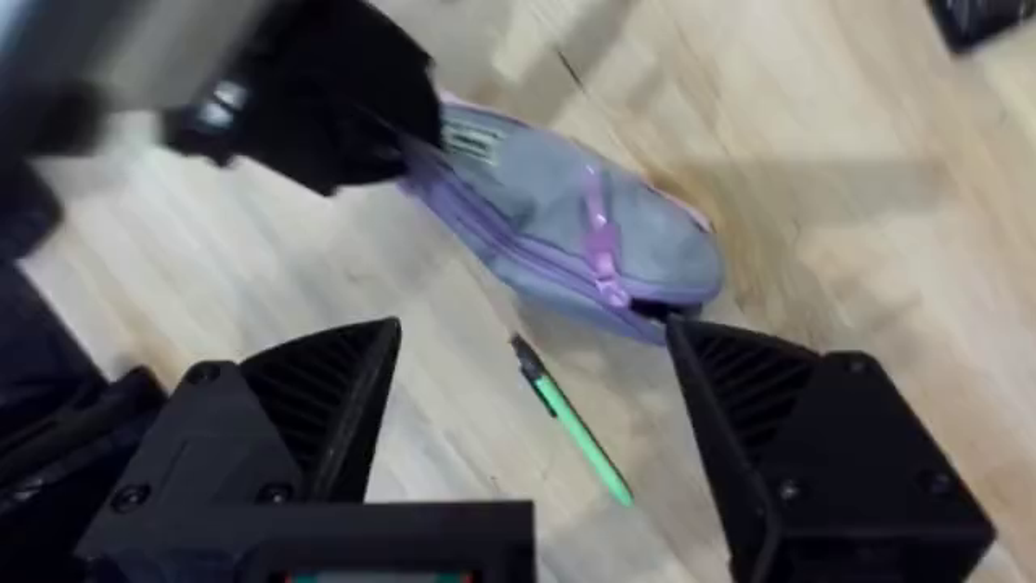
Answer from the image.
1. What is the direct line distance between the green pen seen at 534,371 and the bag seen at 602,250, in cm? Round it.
Looks like 13 cm.
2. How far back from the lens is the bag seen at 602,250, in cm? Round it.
Around 31 cm.
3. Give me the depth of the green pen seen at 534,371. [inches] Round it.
16 in from the camera.
